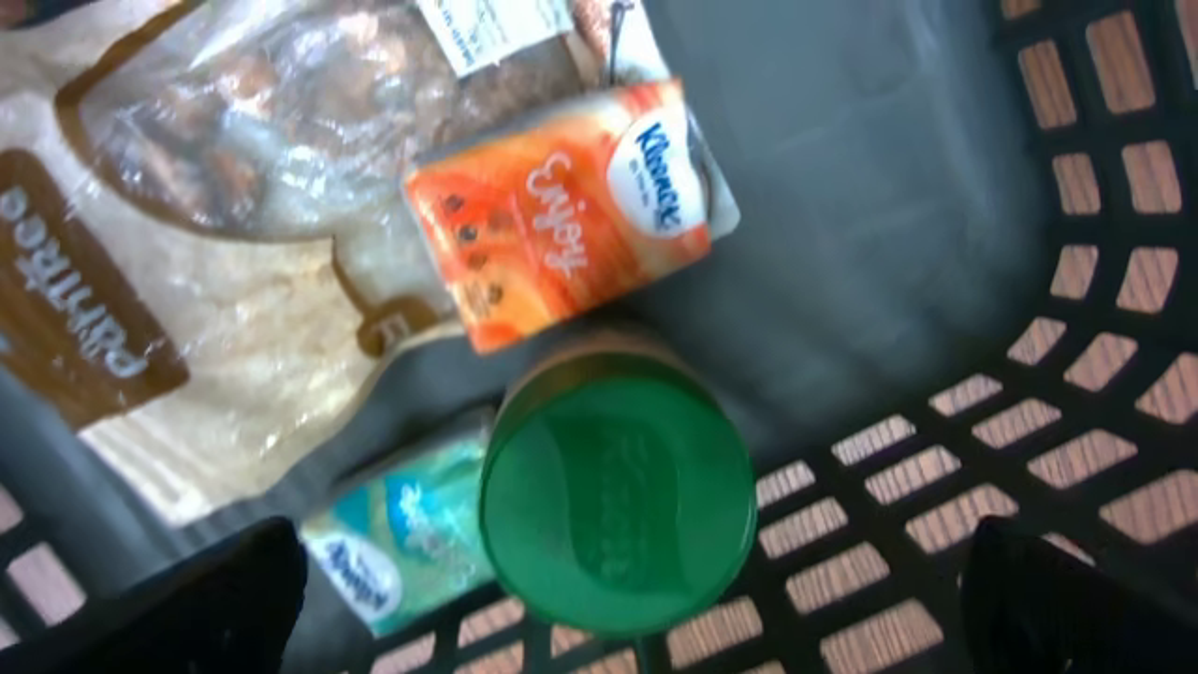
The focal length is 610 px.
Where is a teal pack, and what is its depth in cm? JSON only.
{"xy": [394, 542], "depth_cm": 20.1}
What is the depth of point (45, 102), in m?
0.16
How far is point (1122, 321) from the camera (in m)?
0.18
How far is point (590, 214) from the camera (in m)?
0.16
